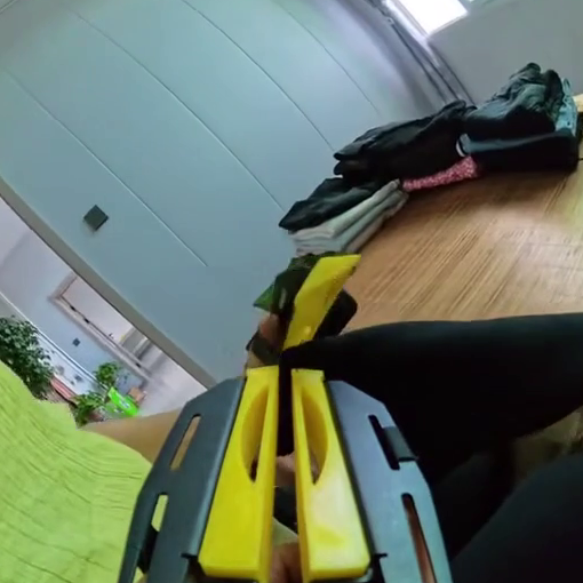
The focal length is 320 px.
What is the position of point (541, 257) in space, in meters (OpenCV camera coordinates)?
(0.570, -0.117, 0.625)

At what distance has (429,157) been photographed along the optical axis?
1.311m

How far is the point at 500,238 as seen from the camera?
794 mm

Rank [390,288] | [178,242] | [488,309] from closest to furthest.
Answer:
[488,309] < [390,288] < [178,242]

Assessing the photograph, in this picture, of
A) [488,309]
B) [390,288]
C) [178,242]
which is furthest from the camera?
[178,242]

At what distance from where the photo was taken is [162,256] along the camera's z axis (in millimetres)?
2197

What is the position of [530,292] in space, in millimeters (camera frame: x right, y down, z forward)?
(498, -31, 573)

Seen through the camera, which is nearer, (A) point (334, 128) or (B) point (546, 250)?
(B) point (546, 250)

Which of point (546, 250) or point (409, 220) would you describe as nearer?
point (546, 250)

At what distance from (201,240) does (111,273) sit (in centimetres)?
67.6

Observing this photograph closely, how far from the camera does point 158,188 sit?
7.186 ft

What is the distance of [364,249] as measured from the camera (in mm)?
1374

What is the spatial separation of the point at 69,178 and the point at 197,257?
1.134 m

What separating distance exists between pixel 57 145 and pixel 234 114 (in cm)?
133.3

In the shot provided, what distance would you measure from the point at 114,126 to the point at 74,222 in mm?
767

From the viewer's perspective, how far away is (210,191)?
232.2 centimetres

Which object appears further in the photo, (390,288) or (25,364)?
(25,364)

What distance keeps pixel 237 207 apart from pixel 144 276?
829mm

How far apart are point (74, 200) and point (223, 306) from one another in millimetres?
1349

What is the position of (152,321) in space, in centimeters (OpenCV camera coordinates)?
(-98.5, 17.6, 216.0)

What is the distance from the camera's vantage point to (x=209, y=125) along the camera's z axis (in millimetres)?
2325

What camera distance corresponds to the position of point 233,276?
7.794 feet

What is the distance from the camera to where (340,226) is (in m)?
1.367
